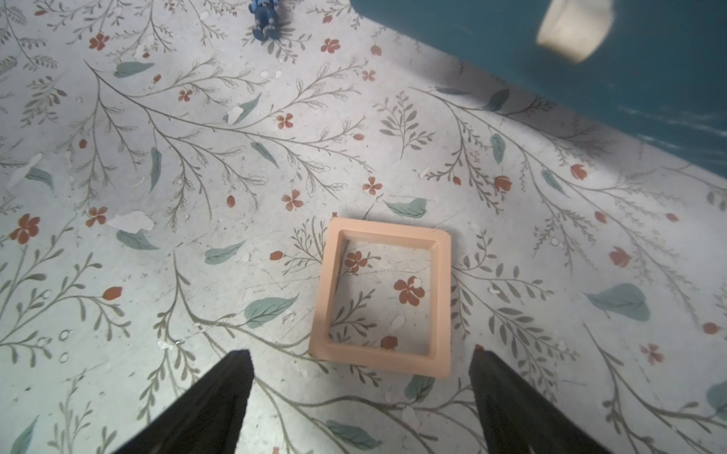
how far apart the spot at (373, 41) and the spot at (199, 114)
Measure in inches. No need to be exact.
approximately 6 inches
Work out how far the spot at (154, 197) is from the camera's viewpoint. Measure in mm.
approximately 178 millimeters
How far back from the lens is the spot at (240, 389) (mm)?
approximately 89 millimeters
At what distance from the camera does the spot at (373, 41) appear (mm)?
approximately 219 millimeters
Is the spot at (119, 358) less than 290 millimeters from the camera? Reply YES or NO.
YES
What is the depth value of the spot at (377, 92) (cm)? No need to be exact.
approximately 20 centimeters
